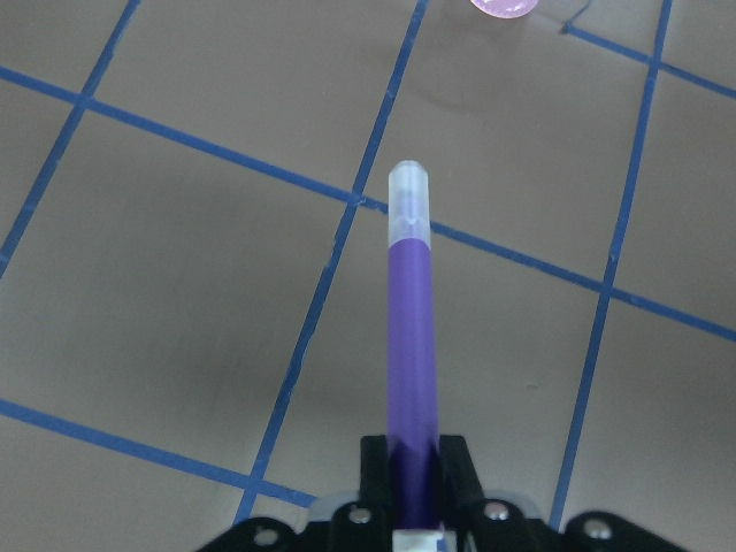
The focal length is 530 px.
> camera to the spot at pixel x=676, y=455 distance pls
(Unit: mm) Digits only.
453
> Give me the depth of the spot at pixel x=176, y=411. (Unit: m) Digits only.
0.399
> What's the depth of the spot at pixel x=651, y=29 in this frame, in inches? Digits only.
21.2
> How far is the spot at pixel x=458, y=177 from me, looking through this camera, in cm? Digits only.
47.3
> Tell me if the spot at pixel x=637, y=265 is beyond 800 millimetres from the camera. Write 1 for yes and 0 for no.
0
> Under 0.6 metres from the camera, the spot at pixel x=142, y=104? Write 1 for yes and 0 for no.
1
